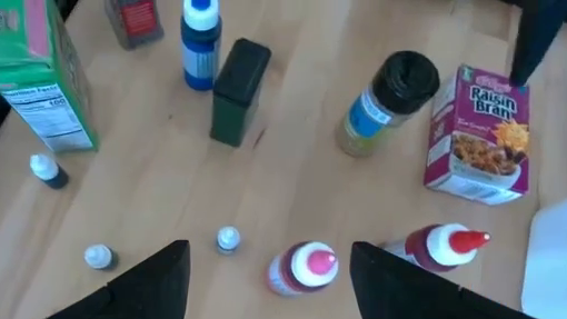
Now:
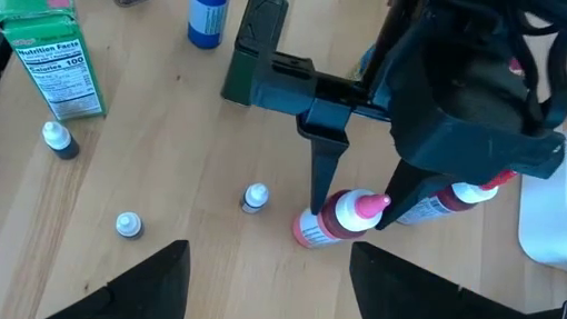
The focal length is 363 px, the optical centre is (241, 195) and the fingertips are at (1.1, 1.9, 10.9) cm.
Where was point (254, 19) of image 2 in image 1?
[233, 69]
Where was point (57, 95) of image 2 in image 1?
[45, 130]
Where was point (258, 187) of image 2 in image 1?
[227, 230]
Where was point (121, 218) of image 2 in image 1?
[89, 251]
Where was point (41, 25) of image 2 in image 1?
[21, 71]
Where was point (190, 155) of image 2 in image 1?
[172, 192]
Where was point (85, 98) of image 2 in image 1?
[73, 134]
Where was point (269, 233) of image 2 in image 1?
[241, 277]
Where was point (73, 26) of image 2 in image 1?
[51, 73]
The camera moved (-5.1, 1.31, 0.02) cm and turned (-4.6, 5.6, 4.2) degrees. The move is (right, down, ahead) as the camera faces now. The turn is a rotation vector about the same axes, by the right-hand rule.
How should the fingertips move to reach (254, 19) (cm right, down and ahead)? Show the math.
Match in image 1: (233, 69)
Lens distortion: small
With the camera's turn undone = (233, 69) rotated by (4.6, -5.6, -4.2) degrees = (186, 36)
Parallax in x = 186 - 254 = -68 px
Pixels from centre = 186 - 241 = -55 px
Depth = (focal length * move right - pixels from centre * move ahead) / parallax = (363 * (-5.1) - (-55) * 0.02) / (-68) = (-1851.3 - (-1.1)) / (-68) = -1850.2 / (-68) = 27.2 cm
Right of the camera = (x - centre x) * depth / focal length = (254 - 241) * 27.2 / 363 = 1.0 cm
Down from the camera = (y - centre y) * depth / focal length = (19 - 195) * 27.2 / 363 = -13.2 cm
From the fingertips = (right, down, depth) - fingertips = (1.0, -13.2, 27.2) - (1.1, 1.9, 10.9) = (-0.1, -15.1, 16.3) cm
Between the fingers? no
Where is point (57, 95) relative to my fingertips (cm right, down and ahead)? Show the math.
Match in image 1: (45, 130)
Lens distortion: small
With the camera's turn undone = (45, 130) rotated by (4.6, -5.6, -4.2) degrees = (-13, 112)
Parallax in x = -13 - 57 = -70 px
Pixels from centre = -13 - 241 = -254 px
Depth = (focal length * move right - pixels from centre * move ahead) / parallax = (363 * (-5.1) - (-254) * 0.02) / (-70) = (-1851.3 - (-5.08)) / (-70) = -1846.22 / (-70) = 26.4 cm
Right of the camera ~ -13.6 cm
Down from the camera ~ -7.4 cm
From the fingertips = (right, down, depth) - fingertips = (-13.6, -7.4, 26.4) - (1.1, 1.9, 10.9) = (-14.7, -9.3, 15.5) cm
Between the fingers? no
